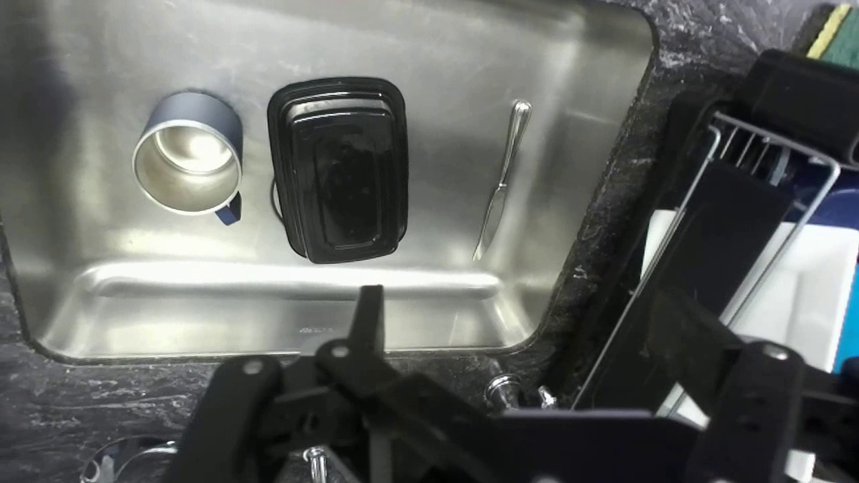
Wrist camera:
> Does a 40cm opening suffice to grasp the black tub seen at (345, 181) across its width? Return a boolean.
true
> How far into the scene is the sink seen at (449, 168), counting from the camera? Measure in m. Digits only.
0.605
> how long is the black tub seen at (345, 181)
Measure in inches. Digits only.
8.4
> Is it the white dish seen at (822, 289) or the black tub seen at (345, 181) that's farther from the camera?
black tub
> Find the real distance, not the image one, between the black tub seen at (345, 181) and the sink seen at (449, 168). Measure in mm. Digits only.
140
